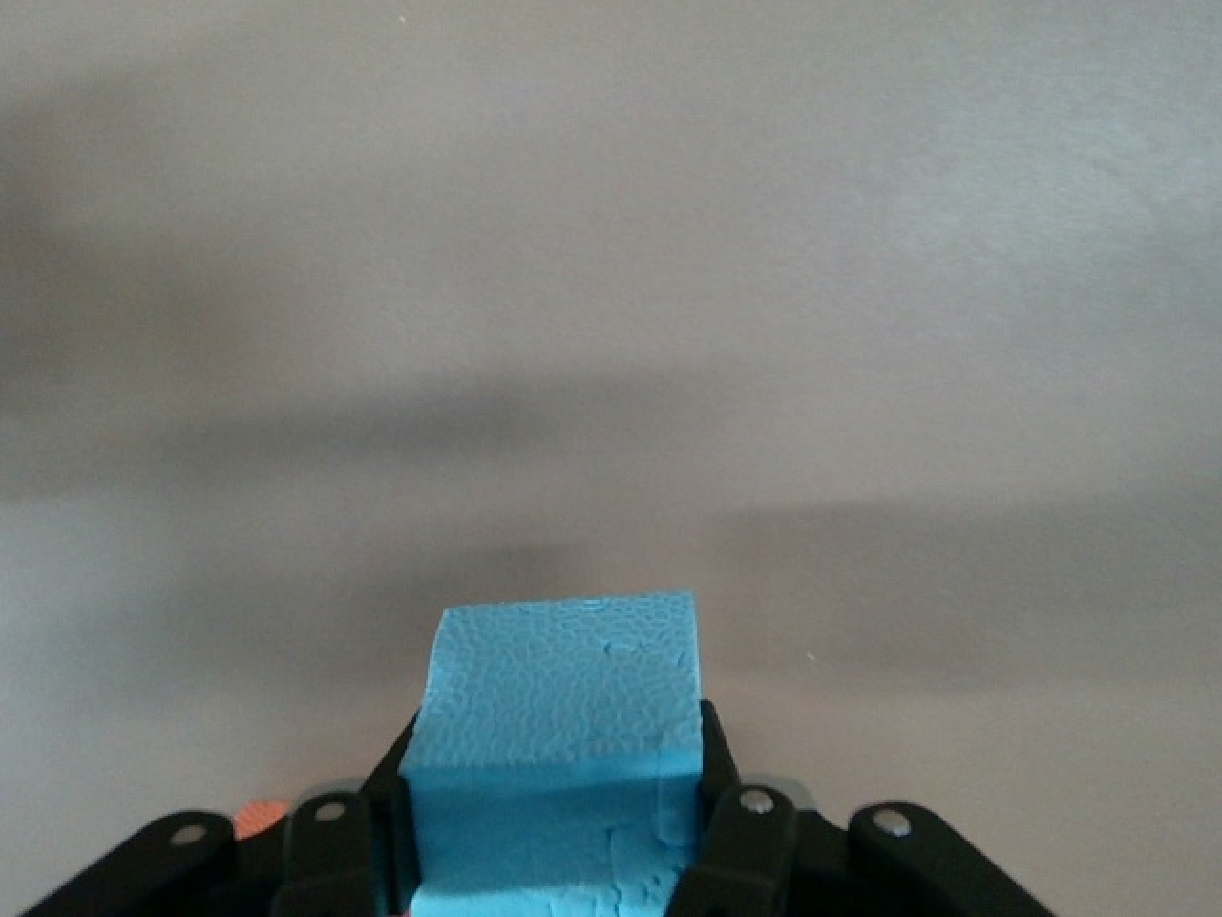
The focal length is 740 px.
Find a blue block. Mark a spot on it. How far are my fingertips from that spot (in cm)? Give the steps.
Where the fingertips would meet: at (566, 730), depth ≈ 16.4 cm
Blue block: at (554, 759), depth ≈ 12.7 cm
Forward = object depth − fingertip depth = 12.7 − 16.4 = -3.7 cm
Right of the fingertips ≈ 0.0 cm
Down from the fingertips ≈ -0.9 cm
Distance = √(forward² + right² + down²) = √((-3.7)² + 0.0² + (-0.9)²) = 3.8 cm
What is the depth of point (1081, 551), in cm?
24.7
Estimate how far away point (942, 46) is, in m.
0.224
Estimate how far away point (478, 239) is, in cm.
26.5
